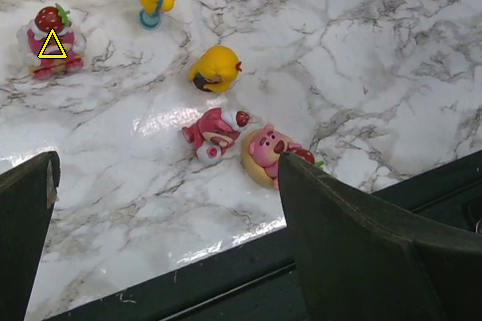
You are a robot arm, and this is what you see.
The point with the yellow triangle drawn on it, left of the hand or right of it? left
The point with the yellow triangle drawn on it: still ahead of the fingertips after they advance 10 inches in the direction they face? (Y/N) N
